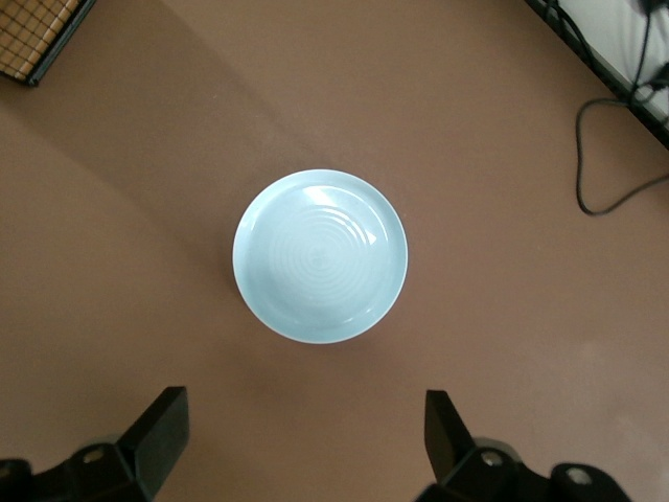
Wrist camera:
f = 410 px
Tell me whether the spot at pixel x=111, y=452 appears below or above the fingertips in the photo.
Below

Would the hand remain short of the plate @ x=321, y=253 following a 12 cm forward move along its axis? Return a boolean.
True

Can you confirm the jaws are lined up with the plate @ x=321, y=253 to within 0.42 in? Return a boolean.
False

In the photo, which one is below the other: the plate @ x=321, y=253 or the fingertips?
The fingertips

